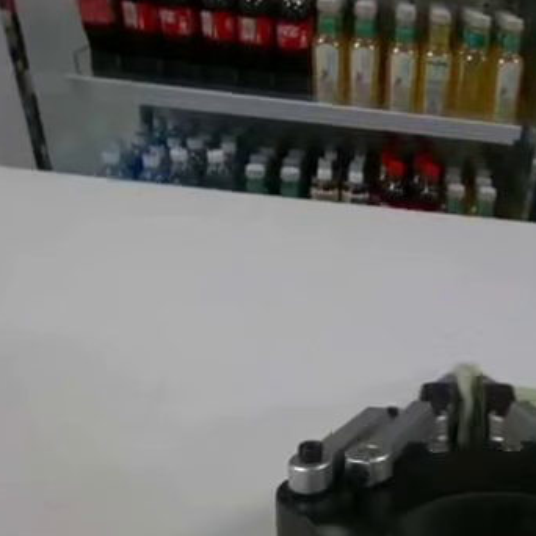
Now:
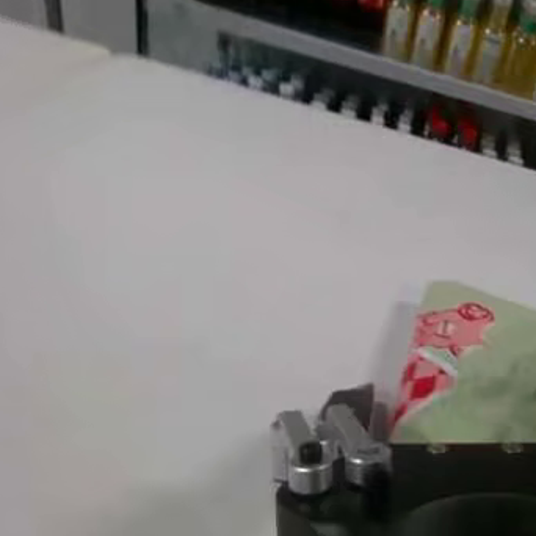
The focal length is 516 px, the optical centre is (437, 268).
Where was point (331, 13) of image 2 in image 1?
[251, 63]
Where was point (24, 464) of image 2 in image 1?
out of view
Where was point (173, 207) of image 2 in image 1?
out of view
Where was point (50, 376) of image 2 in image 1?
out of view
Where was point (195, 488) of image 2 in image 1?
out of view
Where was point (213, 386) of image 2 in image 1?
out of view
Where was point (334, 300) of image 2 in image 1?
out of view
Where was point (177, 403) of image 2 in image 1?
out of view
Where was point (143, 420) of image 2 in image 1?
out of view
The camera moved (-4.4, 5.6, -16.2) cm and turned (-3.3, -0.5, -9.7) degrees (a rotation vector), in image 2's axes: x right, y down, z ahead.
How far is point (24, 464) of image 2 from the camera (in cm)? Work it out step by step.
Match in image 1: out of view, so can't triangulate
Depth by eye ≈ 19.4 cm
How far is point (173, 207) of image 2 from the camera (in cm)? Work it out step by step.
Match in image 1: out of view, so can't triangulate
Depth by eye ≈ 34.3 cm
